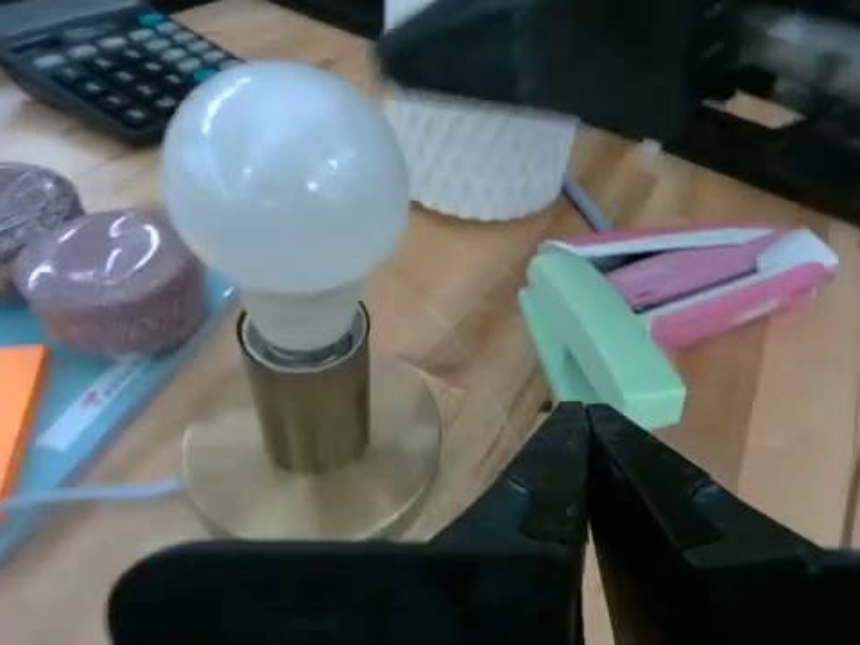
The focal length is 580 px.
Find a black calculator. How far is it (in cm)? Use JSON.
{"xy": [101, 56], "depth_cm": 37.3}
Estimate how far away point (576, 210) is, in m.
0.387
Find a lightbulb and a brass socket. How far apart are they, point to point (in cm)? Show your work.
Lightbulb: at (283, 162), depth ≈ 13.1 cm
Brass socket: at (307, 386), depth ≈ 18.5 cm
Gap across the image ≈ 5.8 cm
Depth gap = 18.5 − 13.1 = 5.4 cm
Distance = √(gap across the image² + depth gap²) = √(5.8² + 5.4²) = 7.9 cm
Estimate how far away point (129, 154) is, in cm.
34.8
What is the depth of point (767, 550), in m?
0.055
